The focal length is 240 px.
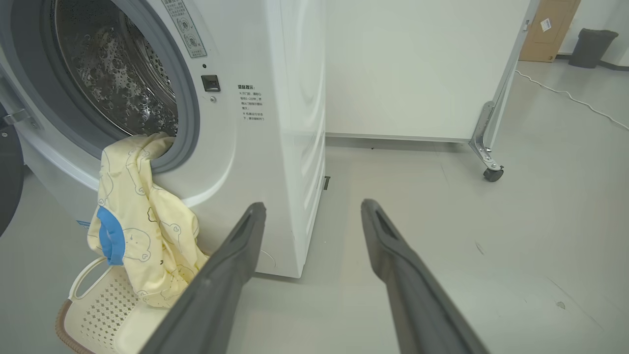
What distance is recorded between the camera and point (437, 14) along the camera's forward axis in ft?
2.388

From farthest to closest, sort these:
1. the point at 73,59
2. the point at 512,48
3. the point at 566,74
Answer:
the point at 566,74, the point at 512,48, the point at 73,59

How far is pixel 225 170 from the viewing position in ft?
1.330

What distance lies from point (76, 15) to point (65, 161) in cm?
28.9

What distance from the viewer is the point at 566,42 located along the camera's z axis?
6.185 feet

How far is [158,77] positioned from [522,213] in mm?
1142

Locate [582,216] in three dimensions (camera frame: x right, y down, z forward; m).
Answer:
(0.856, 0.126, 0.738)

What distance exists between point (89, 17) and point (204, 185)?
0.431 m

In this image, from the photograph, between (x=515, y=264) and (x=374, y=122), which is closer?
(x=515, y=264)

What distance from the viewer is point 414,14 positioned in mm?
734

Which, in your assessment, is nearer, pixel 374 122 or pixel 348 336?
pixel 348 336

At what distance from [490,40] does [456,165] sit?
44.6cm

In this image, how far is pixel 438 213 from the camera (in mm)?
773

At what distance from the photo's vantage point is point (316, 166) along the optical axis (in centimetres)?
66.5

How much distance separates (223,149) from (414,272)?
0.376 meters

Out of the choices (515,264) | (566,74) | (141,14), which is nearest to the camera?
(141,14)

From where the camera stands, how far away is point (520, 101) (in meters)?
1.452

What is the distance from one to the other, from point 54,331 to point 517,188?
1.415 meters

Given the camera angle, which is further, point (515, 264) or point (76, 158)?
point (515, 264)

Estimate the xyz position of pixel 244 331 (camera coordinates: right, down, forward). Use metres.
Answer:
(-0.149, 0.330, 0.512)

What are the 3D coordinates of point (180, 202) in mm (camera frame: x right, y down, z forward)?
(-261, 51, 471)

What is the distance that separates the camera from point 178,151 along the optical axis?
1.366 feet

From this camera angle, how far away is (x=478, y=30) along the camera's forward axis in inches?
29.14
